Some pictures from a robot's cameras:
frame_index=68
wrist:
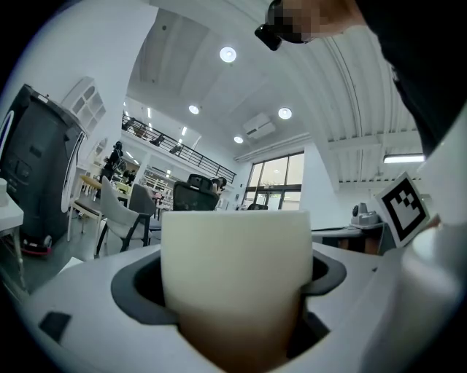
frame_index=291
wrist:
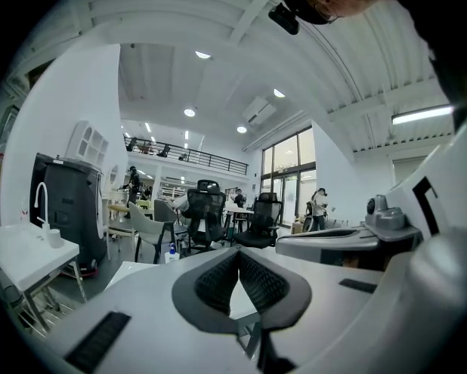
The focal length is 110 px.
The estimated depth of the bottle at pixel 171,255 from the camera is 0.50 metres.
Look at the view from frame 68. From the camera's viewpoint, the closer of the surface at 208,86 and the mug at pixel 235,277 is the mug at pixel 235,277.
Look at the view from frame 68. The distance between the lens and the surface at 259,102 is 4.01 metres.
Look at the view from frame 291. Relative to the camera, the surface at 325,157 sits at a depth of 3.05 metres.
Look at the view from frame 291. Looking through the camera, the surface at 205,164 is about 6.38 metres away.
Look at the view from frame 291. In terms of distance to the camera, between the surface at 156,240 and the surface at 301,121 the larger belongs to the surface at 301,121.
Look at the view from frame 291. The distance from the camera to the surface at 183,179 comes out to 6.30 metres.
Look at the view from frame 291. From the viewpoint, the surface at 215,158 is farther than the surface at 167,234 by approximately 5.50 metres.
